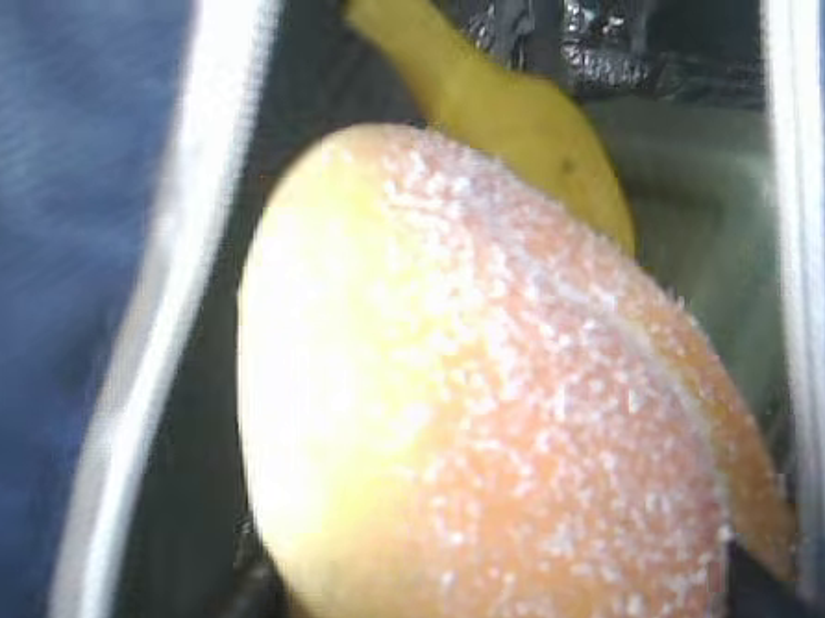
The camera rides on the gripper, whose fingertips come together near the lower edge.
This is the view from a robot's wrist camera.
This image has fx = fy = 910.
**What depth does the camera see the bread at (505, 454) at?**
8.6 centimetres

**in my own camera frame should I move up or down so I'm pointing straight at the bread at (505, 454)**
Up

